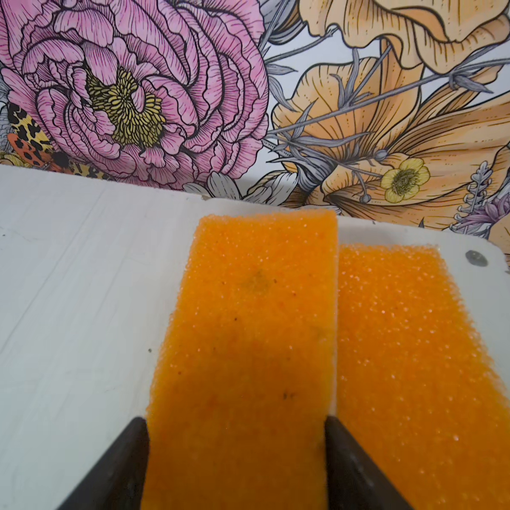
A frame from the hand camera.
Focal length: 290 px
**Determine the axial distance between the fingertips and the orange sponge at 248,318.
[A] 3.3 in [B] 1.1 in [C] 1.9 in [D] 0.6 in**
[B] 1.1 in

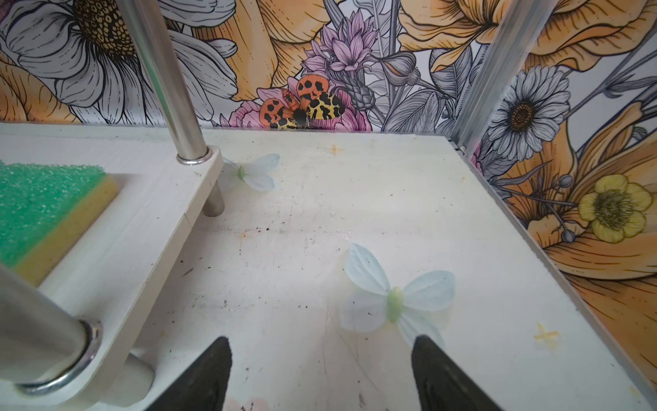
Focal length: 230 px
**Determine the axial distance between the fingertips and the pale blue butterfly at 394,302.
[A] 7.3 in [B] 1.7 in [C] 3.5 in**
[C] 3.5 in

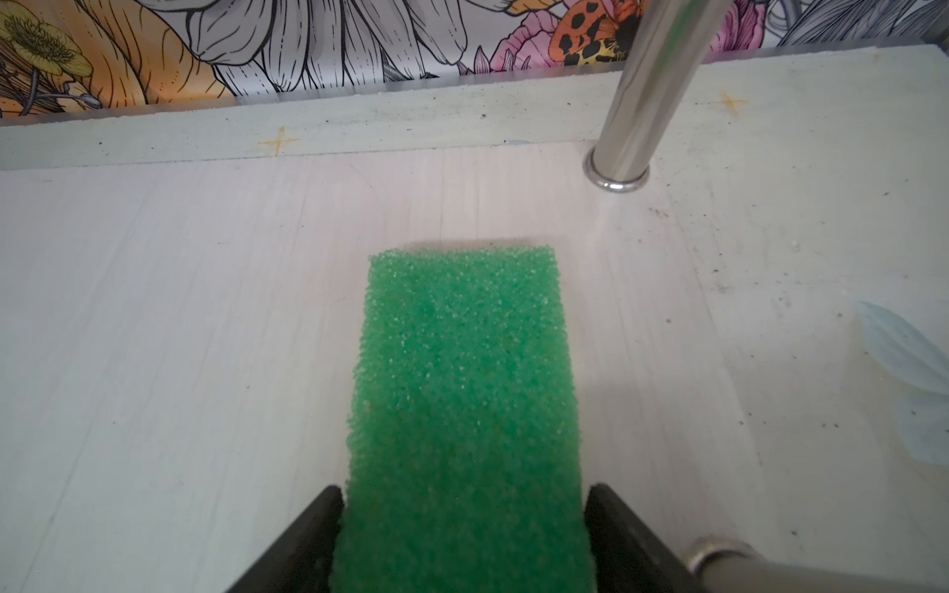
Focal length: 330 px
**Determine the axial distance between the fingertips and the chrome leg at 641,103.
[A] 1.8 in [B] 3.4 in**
[B] 3.4 in

